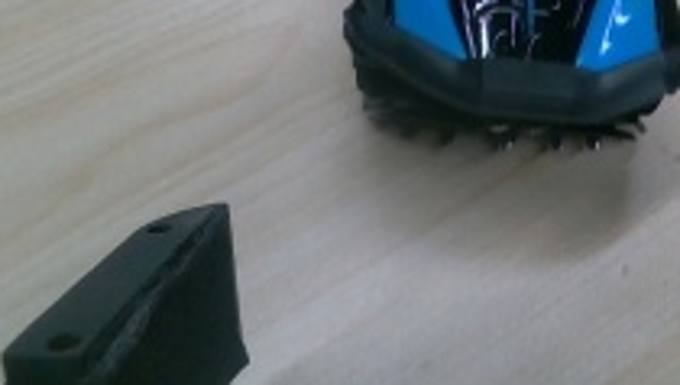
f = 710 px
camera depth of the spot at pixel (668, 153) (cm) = 15.2
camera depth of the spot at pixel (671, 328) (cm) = 13.2
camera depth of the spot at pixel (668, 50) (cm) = 12.5
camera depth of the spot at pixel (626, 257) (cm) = 14.0
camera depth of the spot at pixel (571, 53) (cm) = 13.1
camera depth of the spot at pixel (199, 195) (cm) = 15.3
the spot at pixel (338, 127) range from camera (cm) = 16.0
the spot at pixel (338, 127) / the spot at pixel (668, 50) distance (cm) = 7.2
